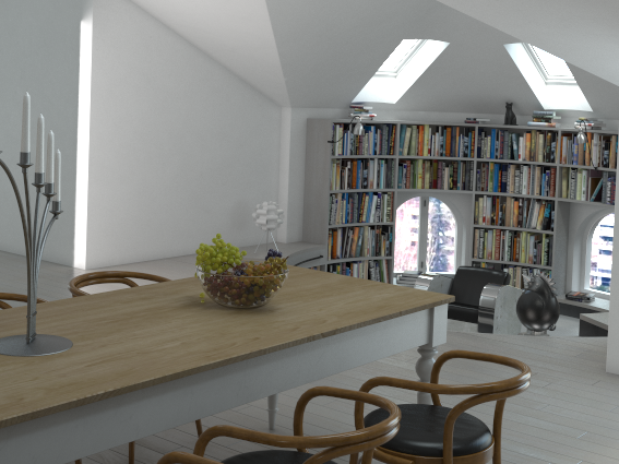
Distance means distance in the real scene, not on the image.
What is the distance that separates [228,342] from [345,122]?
309 inches

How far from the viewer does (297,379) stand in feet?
11.4

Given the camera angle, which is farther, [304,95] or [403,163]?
[403,163]

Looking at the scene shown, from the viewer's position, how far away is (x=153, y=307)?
12.3 feet

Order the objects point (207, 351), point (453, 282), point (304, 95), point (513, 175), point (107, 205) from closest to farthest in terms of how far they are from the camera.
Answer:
point (207, 351)
point (107, 205)
point (453, 282)
point (304, 95)
point (513, 175)

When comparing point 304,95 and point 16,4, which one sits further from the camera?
point 304,95

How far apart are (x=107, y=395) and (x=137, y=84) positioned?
6420 mm

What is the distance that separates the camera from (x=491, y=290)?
8826mm

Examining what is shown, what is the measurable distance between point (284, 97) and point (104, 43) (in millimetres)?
2286

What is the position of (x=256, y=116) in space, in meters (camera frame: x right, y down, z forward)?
(-0.56, -1.22, 10.14)

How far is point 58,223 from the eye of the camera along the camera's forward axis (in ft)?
29.0

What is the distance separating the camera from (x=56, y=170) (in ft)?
11.0

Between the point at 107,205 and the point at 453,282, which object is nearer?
the point at 107,205

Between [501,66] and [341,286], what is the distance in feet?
21.9

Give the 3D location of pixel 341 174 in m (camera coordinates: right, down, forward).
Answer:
(0.35, -0.64, 10.69)

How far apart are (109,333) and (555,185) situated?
8265 millimetres

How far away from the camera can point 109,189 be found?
8729 mm

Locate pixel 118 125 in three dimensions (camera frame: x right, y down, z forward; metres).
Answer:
(-1.73, -0.97, 8.71)

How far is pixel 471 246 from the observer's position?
11.2 m

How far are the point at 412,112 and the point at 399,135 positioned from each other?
514mm

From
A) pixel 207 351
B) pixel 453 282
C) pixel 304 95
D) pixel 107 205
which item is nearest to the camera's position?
pixel 207 351

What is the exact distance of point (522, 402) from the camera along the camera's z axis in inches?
214

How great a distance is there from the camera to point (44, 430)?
8.63 ft
